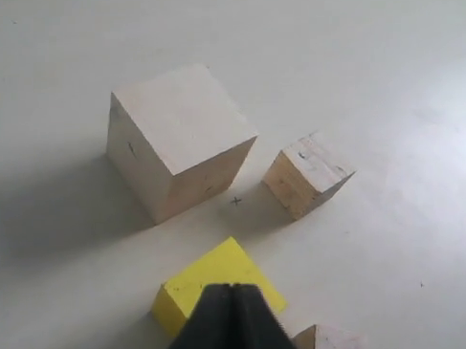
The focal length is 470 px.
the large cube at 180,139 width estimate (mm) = 106
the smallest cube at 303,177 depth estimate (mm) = 383
